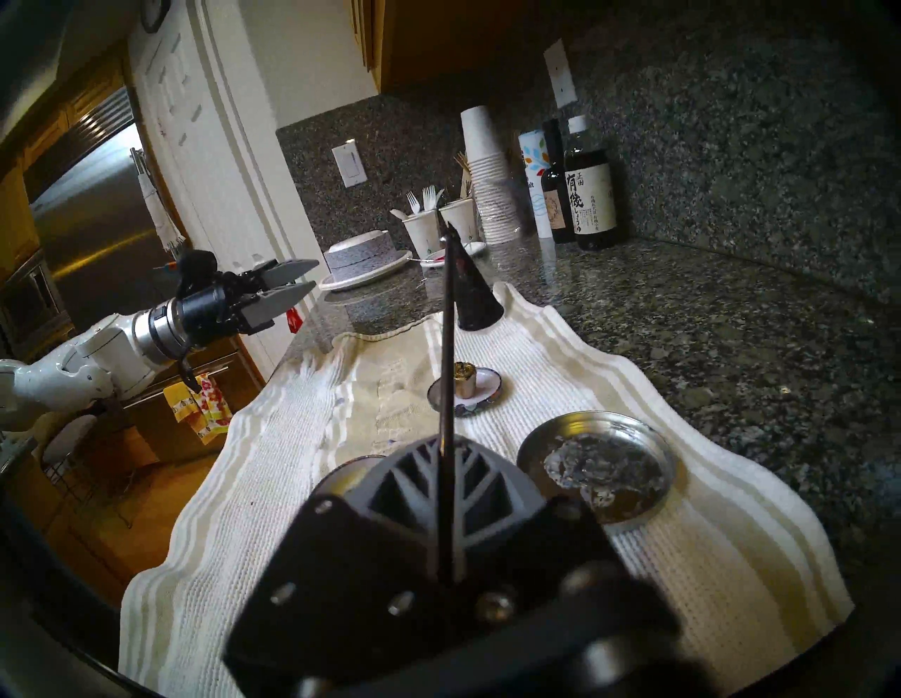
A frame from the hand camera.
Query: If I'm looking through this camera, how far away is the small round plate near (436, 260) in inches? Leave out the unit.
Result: 31
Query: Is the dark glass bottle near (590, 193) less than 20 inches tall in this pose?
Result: Yes
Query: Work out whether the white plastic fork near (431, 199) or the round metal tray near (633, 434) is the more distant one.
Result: white plastic fork
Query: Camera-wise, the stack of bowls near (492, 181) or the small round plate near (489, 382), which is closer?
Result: small round plate
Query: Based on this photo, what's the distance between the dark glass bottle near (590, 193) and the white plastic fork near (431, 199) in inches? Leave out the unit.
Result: 22
